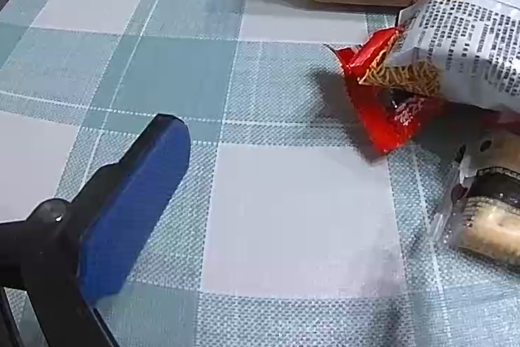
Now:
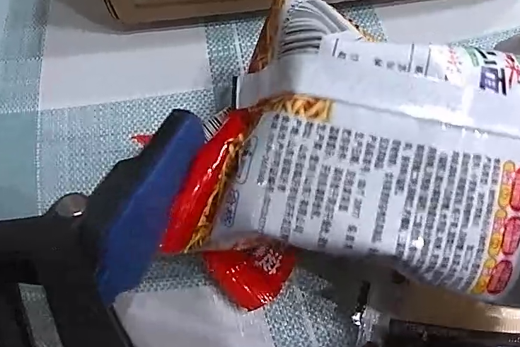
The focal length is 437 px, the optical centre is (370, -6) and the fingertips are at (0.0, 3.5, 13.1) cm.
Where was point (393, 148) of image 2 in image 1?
[489, 13]
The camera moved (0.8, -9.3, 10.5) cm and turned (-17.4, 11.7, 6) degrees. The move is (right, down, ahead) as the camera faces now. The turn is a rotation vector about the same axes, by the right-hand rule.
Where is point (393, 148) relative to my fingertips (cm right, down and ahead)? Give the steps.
In image 1: (489, 13)
Lens distortion: small
With the camera's turn undone = (489, 13) rotated by (17.4, -11.7, -6) degrees = (393, -129)
Parallax in y = -129 - 148 = -277 px
Pixels from centre = -129 - (-6) = -123 px
Depth = (focal length × move down - pixels from centre × move ahead) / parallax = (437 × (-9.3) - (-123) × 10.5) / (-277) = (-4064.1 - (-1291.5)) / (-277) = -2772.6 / (-277) = 10.0 cm
Right of the camera ≈ 0.5 cm
Down from the camera ≈ 3.7 cm
Offset = (right, down, depth) - fingertips = (0.5, 3.7, 10.0) - (0.0, 3.5, 13.1) = (0.5, 0.2, -3.1) cm
Between the fingers? maybe
